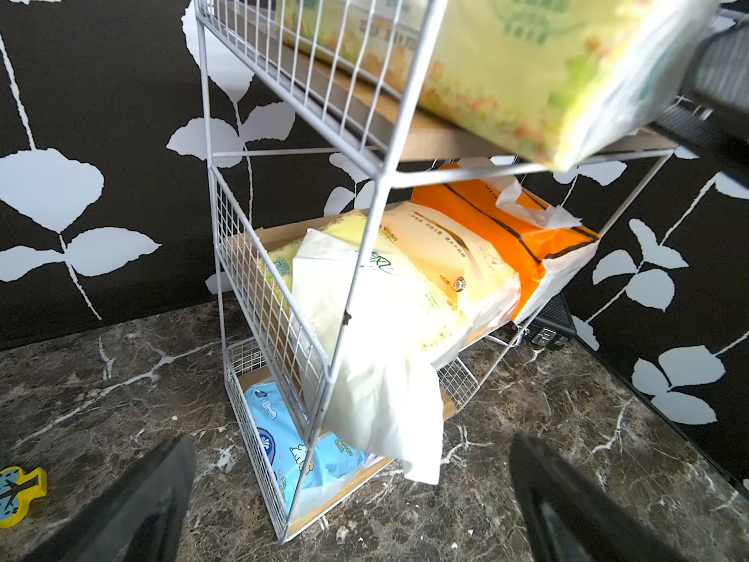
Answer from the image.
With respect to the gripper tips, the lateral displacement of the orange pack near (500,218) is 126 mm right.
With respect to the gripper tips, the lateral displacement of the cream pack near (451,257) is 71 mm right.
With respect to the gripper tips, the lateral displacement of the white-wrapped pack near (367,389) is 5 mm right.
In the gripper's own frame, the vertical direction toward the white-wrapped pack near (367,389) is down.
